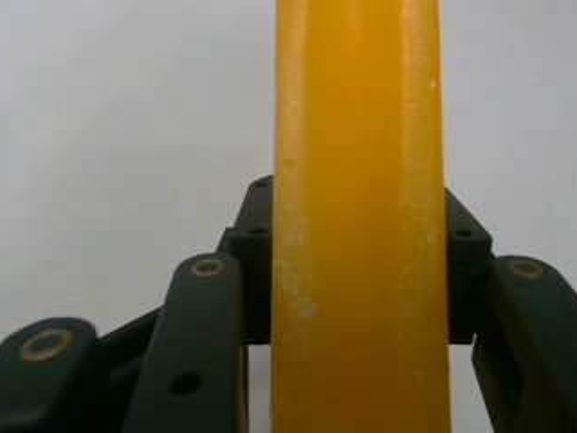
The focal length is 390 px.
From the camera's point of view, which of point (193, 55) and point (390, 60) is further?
point (193, 55)

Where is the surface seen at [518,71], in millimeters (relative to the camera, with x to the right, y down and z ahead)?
(120, -76, 193)

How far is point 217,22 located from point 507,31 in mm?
150

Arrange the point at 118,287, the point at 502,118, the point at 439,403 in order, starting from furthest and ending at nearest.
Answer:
the point at 502,118 > the point at 118,287 > the point at 439,403

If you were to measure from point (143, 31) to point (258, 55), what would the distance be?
0.180 feet

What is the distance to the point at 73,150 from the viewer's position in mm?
177

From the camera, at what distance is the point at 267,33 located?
191 mm

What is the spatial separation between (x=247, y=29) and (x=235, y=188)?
0.261ft

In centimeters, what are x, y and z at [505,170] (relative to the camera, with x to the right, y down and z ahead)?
(10.7, -2.3, 18.4)

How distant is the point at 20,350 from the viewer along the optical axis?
0.060 meters

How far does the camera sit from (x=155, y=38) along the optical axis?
0.617ft

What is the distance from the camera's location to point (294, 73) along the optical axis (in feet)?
0.253

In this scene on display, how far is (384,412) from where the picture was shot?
0.225 ft

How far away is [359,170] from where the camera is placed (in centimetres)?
7.3

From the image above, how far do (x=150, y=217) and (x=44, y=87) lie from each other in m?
0.077

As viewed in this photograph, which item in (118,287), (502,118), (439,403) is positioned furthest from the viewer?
(502,118)

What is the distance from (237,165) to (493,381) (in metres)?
0.135

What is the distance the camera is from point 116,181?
17.6 centimetres

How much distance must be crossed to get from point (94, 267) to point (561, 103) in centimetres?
23.8

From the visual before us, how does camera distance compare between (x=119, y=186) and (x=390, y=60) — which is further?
(x=119, y=186)

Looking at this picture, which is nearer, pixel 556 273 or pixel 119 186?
pixel 556 273

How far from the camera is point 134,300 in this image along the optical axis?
167 mm

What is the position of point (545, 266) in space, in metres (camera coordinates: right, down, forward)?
(0.051, 0.010, 0.074)
